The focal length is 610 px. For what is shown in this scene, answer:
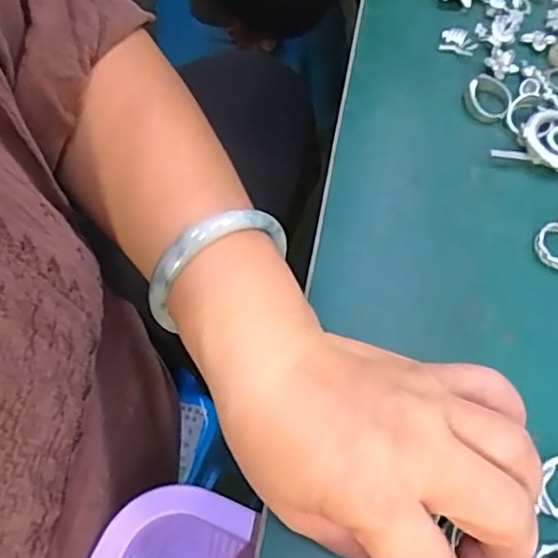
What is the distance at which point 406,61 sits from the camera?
36.4 centimetres

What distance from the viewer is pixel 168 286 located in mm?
252

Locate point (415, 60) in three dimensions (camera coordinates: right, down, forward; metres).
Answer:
(0.084, -0.134, 0.365)

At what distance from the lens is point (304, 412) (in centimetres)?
21.5

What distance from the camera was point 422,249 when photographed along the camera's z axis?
1.042 feet

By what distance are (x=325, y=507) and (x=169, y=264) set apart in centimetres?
10.9

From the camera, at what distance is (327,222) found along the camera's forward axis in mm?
325

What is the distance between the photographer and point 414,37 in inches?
14.60

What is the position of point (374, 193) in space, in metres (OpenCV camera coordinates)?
(0.052, -0.047, 0.329)

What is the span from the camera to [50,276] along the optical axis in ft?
0.715

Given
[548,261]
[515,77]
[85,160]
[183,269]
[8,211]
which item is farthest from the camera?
[515,77]

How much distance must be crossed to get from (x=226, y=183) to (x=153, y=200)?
3.4 centimetres

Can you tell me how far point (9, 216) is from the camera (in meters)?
0.200

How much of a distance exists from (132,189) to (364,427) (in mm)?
143

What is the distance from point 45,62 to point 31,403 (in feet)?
0.434

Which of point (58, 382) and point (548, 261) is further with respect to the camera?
point (548, 261)

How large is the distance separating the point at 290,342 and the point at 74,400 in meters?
0.083

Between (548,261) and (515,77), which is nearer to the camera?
(548,261)

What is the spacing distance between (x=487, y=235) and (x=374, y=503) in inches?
6.63

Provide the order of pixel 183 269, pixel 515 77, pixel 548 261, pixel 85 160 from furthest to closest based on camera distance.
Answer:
pixel 515 77
pixel 548 261
pixel 85 160
pixel 183 269

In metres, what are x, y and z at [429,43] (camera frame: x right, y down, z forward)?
(0.094, -0.146, 0.368)

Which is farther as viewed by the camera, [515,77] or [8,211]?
[515,77]

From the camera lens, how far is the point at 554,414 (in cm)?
27.4
